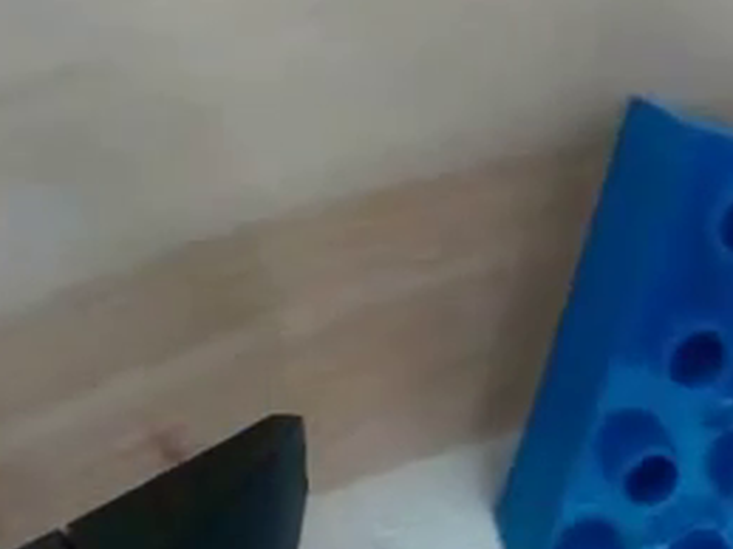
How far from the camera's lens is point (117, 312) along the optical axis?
116mm

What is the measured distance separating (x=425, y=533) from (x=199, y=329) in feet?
0.145

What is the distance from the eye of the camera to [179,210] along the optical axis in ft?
0.366

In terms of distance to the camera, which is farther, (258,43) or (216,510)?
(258,43)

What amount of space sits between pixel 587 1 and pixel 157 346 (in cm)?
6.6

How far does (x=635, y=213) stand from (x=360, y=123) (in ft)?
0.110

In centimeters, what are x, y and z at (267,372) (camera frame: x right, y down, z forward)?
(-1.2, 1.3, 12.0)

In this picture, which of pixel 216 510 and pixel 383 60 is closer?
pixel 216 510

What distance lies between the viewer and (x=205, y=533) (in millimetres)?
81

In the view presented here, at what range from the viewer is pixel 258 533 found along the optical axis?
0.302 feet

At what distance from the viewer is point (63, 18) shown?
0.337ft

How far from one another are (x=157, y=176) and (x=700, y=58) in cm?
6.6

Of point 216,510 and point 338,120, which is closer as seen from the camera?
point 216,510

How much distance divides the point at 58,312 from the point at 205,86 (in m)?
0.033

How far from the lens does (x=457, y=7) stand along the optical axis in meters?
0.105

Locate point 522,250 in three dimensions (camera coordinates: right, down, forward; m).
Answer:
(0.020, -0.003, 0.117)

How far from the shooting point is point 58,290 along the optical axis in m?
0.114

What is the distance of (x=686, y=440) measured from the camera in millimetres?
104

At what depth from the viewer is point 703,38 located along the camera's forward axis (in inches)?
4.26

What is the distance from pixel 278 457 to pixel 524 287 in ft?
0.133

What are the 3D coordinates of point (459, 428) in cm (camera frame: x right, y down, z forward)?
(1.3, 2.1, 12.6)
